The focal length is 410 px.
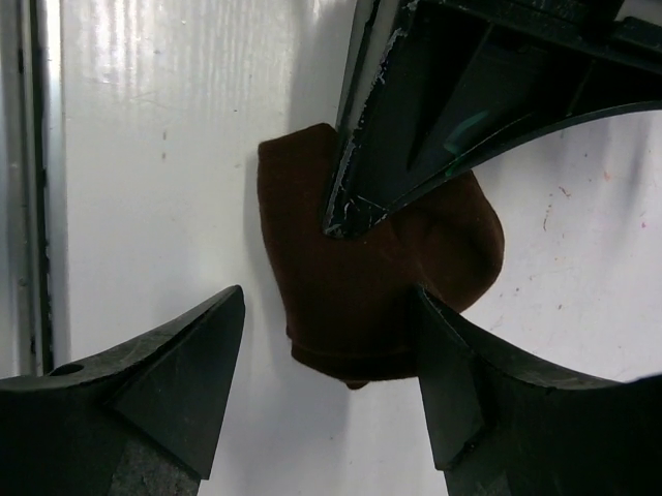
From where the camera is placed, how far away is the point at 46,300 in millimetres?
152

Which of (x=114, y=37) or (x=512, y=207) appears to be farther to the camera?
(x=512, y=207)

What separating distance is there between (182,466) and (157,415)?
0.069 feet

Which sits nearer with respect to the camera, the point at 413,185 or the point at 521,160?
the point at 413,185

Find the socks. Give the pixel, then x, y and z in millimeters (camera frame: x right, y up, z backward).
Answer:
(362, 273), at (9, -10, -150)

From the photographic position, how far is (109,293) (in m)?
0.16

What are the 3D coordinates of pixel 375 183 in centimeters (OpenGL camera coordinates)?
(1.2, 2.1, -13.5)

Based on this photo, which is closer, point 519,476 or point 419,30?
point 519,476

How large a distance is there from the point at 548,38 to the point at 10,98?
168mm

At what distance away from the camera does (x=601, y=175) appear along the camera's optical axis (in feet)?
0.69

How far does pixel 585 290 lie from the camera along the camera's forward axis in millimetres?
223

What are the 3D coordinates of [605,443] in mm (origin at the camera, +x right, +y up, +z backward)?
(30, -22, -45)

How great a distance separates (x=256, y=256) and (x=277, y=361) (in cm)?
4.9

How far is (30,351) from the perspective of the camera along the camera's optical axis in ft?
0.50

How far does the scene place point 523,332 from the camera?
217 mm

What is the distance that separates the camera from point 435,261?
0.18m

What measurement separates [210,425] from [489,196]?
15.5 centimetres

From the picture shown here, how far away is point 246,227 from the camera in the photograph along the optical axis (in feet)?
0.55
